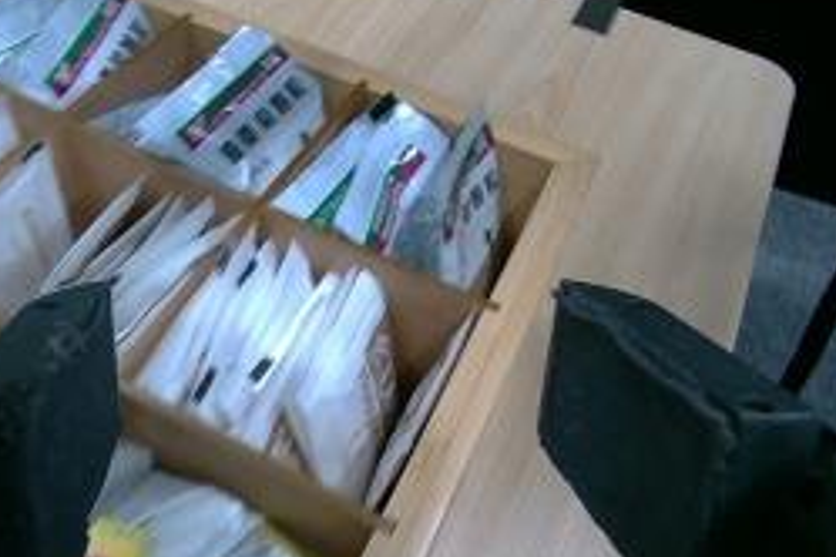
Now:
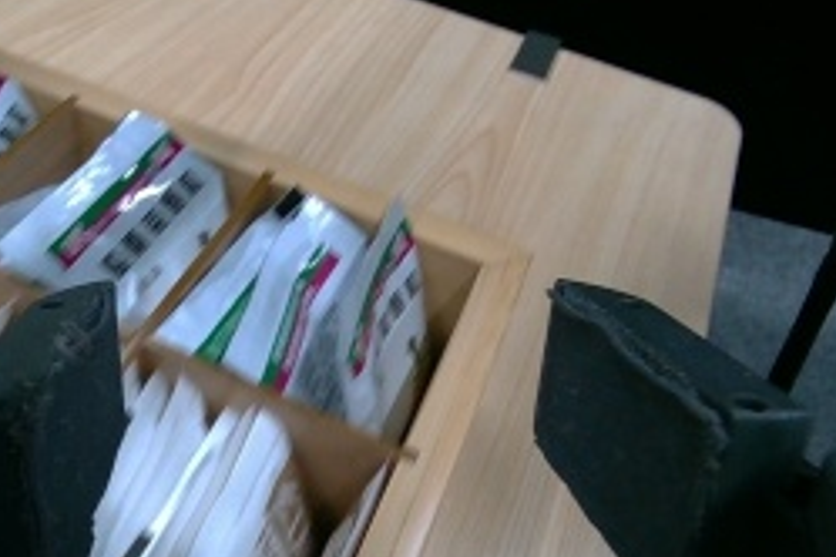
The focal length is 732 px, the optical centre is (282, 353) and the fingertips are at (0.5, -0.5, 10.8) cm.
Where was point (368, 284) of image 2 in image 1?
[456, 172]
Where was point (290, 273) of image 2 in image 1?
[383, 167]
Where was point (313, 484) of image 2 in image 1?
[403, 341]
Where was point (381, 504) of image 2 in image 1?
[463, 354]
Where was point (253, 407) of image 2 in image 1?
[355, 268]
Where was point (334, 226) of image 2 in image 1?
[421, 130]
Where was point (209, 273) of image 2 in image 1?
[313, 162]
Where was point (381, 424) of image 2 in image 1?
[467, 285]
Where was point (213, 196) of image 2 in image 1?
[312, 102]
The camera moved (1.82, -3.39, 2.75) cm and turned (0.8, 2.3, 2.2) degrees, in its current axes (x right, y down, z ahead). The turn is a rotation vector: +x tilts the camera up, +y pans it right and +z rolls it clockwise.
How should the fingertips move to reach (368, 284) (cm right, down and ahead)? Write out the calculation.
In image 1: (456, 172)
Lens distortion: small
Corrected for the turn = (456, 172) rotated by (-0.8, -2.3, -2.2) degrees = (418, 178)
Parallax in y = 178 − 284 = -106 px
Pixels from centre = 178 − 353 = -175 px
Depth = (focal length × move down − pixels from centre × move ahead) ÷ parallax = (732 × (-3.39) − (-175) × 2.75) ÷ (-106) = (-2481.48 − (-481.25)) ÷ (-106) = -2000.23 ÷ (-106) = 18.9 cm
Right of the camera = (x − centre x) × depth ÷ focal length = (368 − 282) × 18.9 ÷ 732 = 2.2 cm
Down from the camera = (y − centre y) × depth ÷ focal length = (284 − 353) × 18.9 ÷ 732 = -1.8 cm
From the fingertips = (right, down, depth) − fingertips = (2.2, -1.8, 18.9) − (0.5, -0.5, 10.8) = (1.7, -1.3, 8.1) cm
Between the fingers? no
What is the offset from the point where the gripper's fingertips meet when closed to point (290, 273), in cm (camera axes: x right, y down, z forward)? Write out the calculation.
In image 1: (383, 167)
Lens distortion: small
Corrected for the turn = (383, 167) rotated by (-0.8, -2.3, -2.2) degrees = (346, 176)
Parallax in y = 176 − 273 = -97 px
Pixels from centre = 176 − 353 = -177 px
Depth = (focal length × move down − pixels from centre × move ahead) ÷ parallax = (732 × (-3.39) − (-177) × 2.75) ÷ (-97) = (-2481.48 − (-486.75)) ÷ (-97) = -1994.73 ÷ (-97) = 20.6 cm
Right of the camera = (x − centre x) × depth ÷ focal length = (290 − 282) × 20.6 ÷ 732 = 0.2 cm
Down from the camera = (y − centre y) × depth ÷ focal length = (273 − 353) × 20.6 ÷ 732 = -2.3 cm
From the fingertips = (right, down, depth) − fingertips = (0.2, -2.3, 20.6) − (0.5, -0.5, 10.8) = (-0.3, -1.8, 9.8) cm
Between the fingers? no
